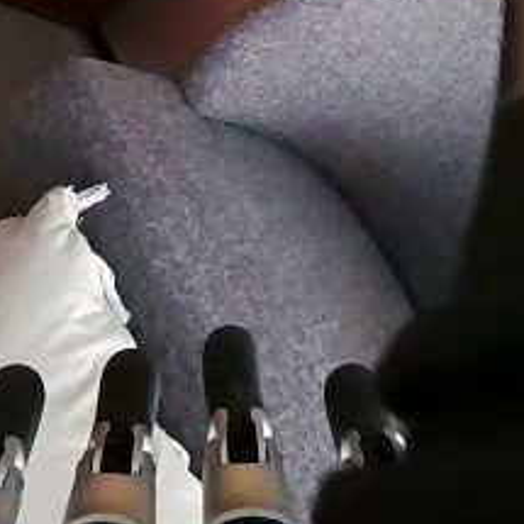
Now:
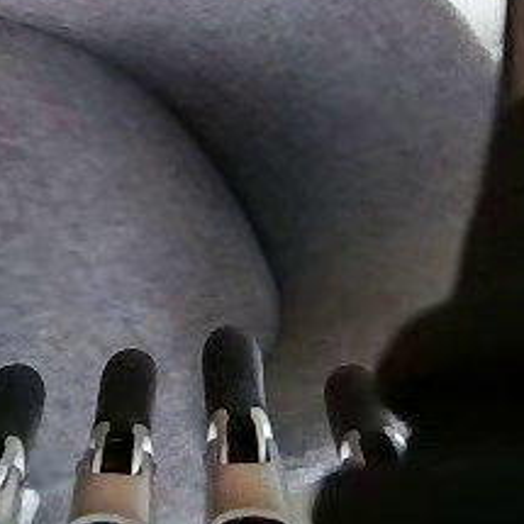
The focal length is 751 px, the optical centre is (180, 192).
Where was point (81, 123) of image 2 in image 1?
[282, 218]
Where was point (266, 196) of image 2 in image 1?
[425, 273]
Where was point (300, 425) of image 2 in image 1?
hidden
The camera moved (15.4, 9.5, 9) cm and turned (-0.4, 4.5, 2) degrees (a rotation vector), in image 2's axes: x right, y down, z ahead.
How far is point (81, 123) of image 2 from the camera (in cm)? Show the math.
In image 1: (282, 218)
Lens distortion: small
Without the rotation = (282, 218) rotated by (0.4, -4.5, -2) degrees = (223, 210)
Disparity in x = 223 - 81 = 142 px
Pixels from centre = 223 - 180 = 43 px
Depth = (focal length * move right - pixels from centre * move ahead) / disparity = (751 * 15.4 - 43 * 9) / 142 = (11565.4 - 387) / 142 = 11178.4 / 142 = 78.7 cm
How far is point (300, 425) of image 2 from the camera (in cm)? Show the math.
In image 1: hidden, so can't triangulate
Depth by eye ~ 63.2 cm
